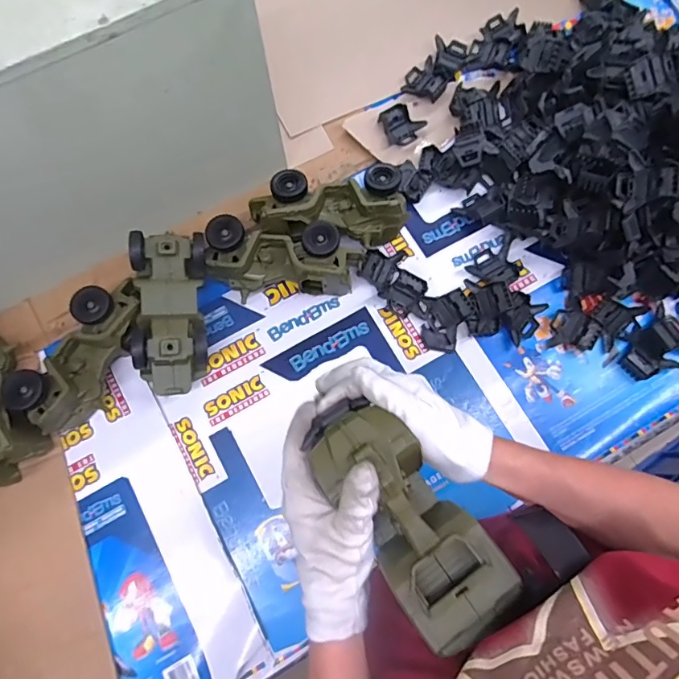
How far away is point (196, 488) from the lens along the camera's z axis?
0.555 meters

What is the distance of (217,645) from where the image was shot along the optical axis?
509mm

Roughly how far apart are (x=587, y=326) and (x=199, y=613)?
21.81 inches

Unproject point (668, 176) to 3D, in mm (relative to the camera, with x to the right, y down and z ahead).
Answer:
(339, -168, 488)

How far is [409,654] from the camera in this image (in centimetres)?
36.4

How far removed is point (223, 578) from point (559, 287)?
0.533 metres

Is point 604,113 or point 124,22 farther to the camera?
point 604,113

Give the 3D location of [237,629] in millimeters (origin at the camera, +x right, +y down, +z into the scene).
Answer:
(-110, 313, 512)

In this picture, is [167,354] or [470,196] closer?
[167,354]

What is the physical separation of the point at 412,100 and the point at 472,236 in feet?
0.717

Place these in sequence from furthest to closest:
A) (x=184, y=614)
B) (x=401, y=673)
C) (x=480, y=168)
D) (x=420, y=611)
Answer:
(x=480, y=168) > (x=184, y=614) > (x=401, y=673) > (x=420, y=611)

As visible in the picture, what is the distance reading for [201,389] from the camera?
58.4cm

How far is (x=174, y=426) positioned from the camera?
1.879 feet

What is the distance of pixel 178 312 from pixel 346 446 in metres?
0.290

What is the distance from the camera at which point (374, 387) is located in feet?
1.203

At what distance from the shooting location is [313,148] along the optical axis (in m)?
0.664

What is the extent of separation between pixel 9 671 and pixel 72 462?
219 millimetres

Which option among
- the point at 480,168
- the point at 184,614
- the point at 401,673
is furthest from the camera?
the point at 480,168

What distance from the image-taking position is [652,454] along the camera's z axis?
1.245 m

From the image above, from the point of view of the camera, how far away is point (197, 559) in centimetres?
53.5

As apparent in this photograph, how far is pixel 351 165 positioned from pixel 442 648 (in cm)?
55.5

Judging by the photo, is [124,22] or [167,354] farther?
[167,354]

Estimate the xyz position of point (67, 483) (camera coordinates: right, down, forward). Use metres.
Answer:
(-0.319, 0.169, 0.556)
